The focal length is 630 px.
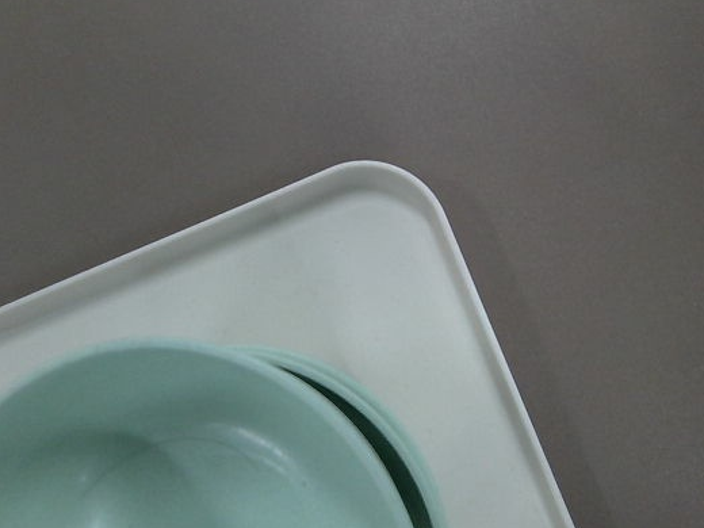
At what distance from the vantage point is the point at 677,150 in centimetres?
24.6

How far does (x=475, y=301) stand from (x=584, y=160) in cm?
7.2

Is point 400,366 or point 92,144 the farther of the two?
point 92,144

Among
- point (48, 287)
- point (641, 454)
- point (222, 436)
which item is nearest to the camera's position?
point (222, 436)

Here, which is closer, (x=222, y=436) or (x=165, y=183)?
(x=222, y=436)

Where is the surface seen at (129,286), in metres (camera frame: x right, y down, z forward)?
(-0.094, 0.009, 0.267)

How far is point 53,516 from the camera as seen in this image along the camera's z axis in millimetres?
207

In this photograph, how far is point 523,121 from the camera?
0.25 m

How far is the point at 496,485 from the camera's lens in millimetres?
246

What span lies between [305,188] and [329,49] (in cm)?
6.1

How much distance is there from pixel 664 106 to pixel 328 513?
0.660 ft

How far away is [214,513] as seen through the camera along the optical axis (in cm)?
21.4

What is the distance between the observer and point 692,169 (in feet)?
0.80

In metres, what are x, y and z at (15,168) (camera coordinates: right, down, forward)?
(-0.147, -0.042, 0.279)

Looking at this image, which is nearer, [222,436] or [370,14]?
[222,436]

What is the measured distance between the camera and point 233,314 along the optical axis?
0.859ft

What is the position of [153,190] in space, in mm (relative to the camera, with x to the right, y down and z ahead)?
(-85, -32, 271)

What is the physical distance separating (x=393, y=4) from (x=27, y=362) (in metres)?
0.22

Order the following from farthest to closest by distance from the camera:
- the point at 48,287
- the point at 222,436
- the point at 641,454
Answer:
the point at 48,287, the point at 641,454, the point at 222,436

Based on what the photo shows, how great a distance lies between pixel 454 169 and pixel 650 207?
3.11 inches

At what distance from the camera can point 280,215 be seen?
25.9cm

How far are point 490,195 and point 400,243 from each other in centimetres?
4.2

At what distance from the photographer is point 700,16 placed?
0.25 metres
